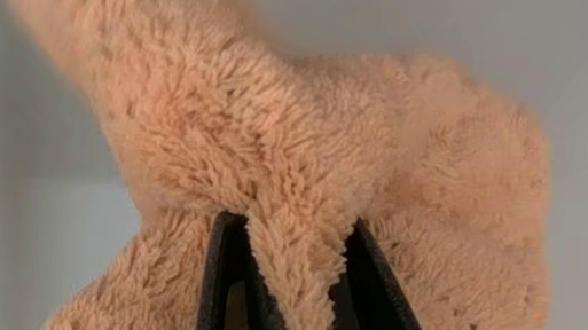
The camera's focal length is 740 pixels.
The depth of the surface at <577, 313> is 308 mm.
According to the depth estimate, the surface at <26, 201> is 310 mm from the camera.
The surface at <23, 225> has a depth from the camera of 309 mm.
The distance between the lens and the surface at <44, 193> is 309 mm.
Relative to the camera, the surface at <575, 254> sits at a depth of 310 mm.
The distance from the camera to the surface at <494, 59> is 315 mm.
